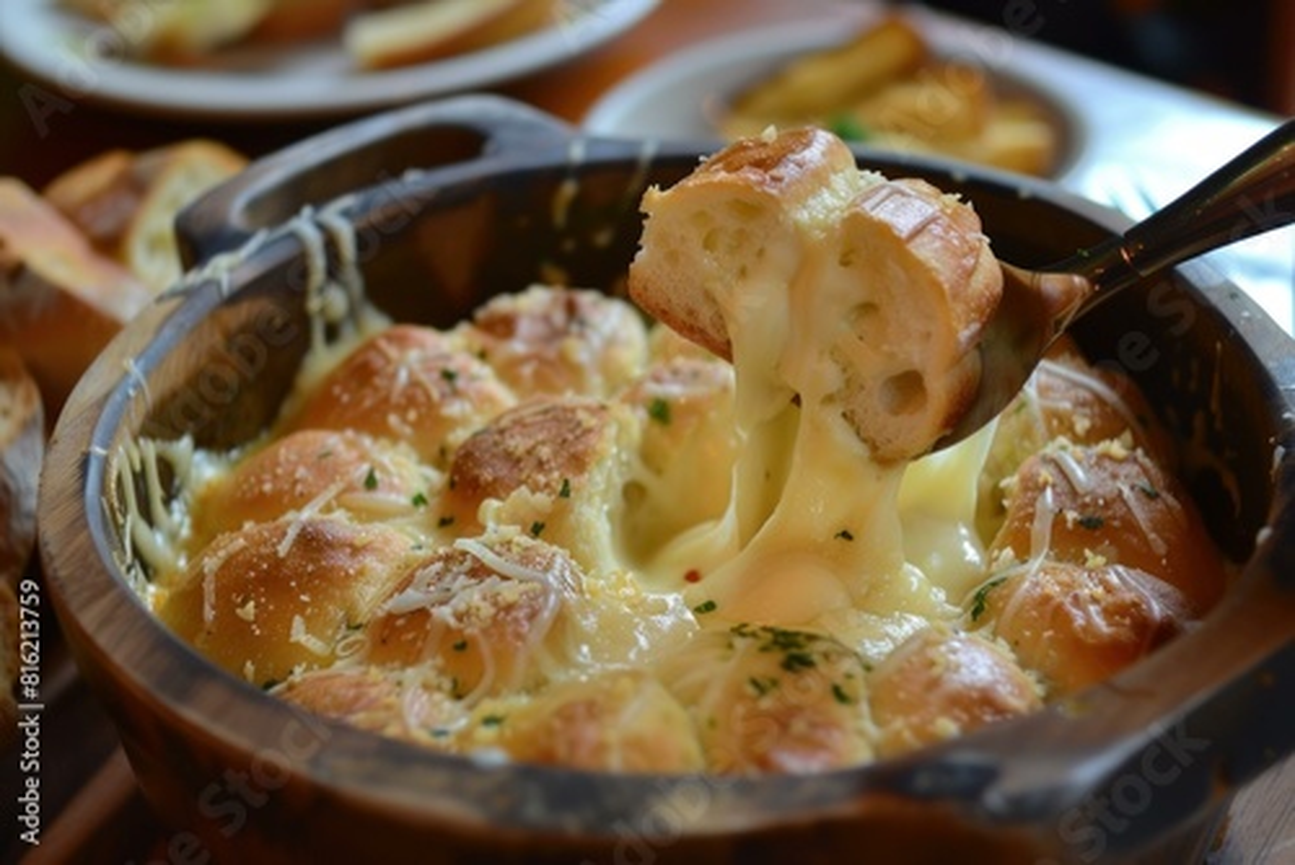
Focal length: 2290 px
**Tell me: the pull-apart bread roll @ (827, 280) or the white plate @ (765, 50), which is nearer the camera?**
The pull-apart bread roll

